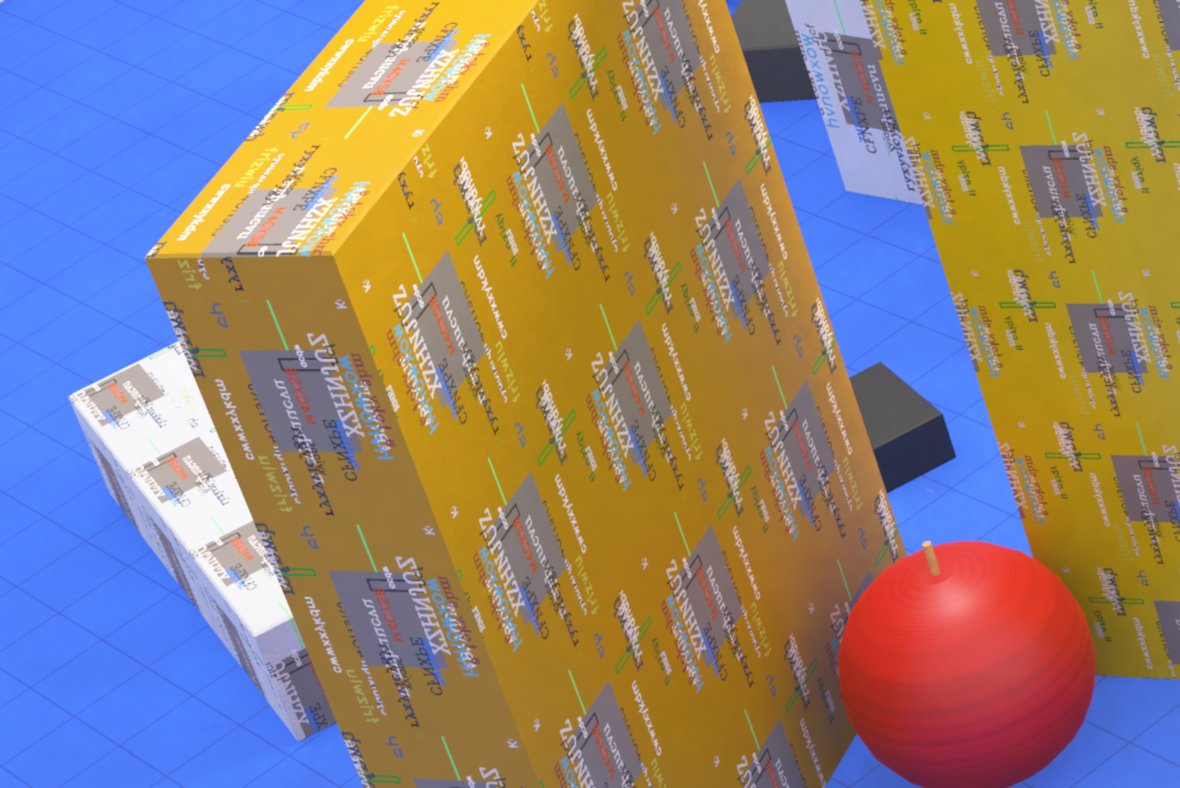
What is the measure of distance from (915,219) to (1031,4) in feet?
1.263

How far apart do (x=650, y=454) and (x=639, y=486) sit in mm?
10

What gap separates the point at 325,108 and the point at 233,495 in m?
0.327

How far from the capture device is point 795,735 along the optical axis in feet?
4.284

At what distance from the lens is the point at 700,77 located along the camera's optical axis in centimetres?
125.8

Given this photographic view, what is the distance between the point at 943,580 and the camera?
1.272m

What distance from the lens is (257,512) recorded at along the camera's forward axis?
1169mm

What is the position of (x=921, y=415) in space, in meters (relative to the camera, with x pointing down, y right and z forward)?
(0.007, 0.103, 1.438)

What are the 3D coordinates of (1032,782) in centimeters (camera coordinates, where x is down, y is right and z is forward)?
(10.9, 12.4, 129.6)

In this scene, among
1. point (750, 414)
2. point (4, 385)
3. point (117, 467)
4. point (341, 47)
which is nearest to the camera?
point (341, 47)

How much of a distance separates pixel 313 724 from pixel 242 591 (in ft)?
0.153

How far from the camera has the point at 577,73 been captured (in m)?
1.201

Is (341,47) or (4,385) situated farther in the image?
(4,385)

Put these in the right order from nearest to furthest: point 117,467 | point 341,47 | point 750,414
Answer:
point 341,47, point 750,414, point 117,467

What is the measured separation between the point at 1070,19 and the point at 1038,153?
0.149ft

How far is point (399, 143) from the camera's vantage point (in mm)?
1140

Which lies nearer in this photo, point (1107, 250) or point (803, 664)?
point (1107, 250)

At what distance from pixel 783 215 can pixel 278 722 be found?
25.5 centimetres

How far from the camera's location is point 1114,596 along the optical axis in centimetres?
130.5

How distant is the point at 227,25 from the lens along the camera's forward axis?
1874 mm

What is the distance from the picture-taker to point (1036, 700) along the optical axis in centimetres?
126.2

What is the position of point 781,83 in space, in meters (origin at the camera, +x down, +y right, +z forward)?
(-0.112, 0.069, 1.670)
